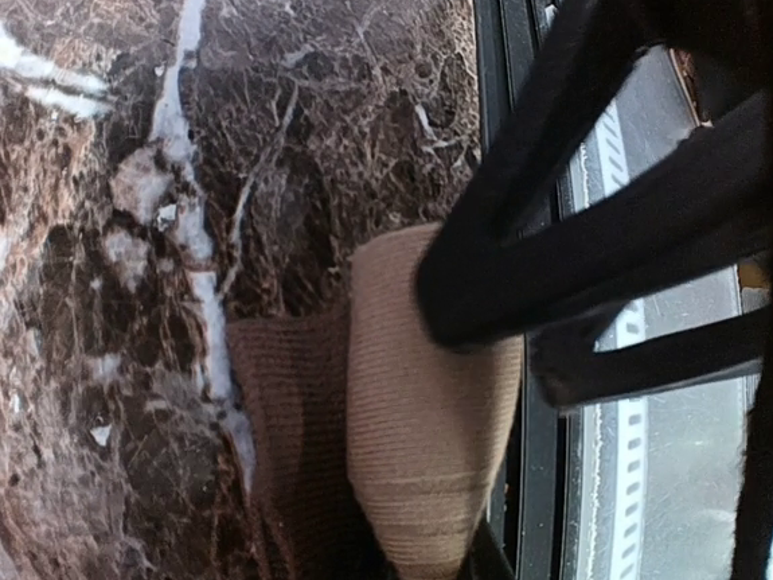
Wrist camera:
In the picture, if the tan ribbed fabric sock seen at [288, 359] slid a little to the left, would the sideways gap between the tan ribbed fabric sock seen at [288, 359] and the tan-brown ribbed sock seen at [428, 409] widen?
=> yes
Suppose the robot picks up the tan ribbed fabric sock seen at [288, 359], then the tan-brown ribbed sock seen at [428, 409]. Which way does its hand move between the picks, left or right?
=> right
